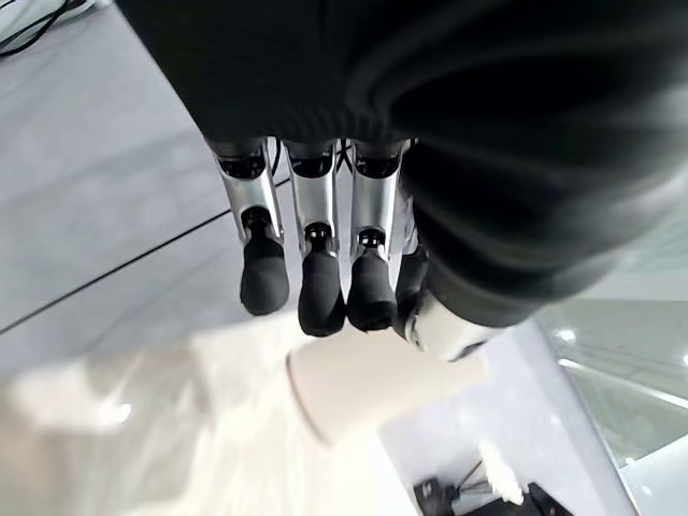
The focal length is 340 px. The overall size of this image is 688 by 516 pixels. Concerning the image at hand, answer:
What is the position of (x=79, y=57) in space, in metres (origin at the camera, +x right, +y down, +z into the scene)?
(-0.432, -0.348, 0.530)

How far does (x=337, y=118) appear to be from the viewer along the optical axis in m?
0.065

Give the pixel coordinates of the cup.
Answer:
(377, 388)

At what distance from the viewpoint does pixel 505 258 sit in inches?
2.54

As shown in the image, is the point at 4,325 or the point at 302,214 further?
the point at 4,325

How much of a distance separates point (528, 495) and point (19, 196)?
89.7 cm

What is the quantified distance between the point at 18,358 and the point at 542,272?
0.738m

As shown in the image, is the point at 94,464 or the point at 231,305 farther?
the point at 231,305

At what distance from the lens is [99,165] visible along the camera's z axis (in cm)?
53.3

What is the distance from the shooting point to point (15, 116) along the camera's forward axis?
52.9 cm

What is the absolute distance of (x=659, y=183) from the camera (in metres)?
0.045

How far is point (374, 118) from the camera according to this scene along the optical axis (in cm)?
6.2

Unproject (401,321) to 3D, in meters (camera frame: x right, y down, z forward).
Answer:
(0.020, 0.018, 0.135)

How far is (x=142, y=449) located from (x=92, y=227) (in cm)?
52.1

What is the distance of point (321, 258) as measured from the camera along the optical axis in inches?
5.53

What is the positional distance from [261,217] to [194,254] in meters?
0.464

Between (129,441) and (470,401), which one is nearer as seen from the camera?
(129,441)

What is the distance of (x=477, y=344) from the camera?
12.5 centimetres
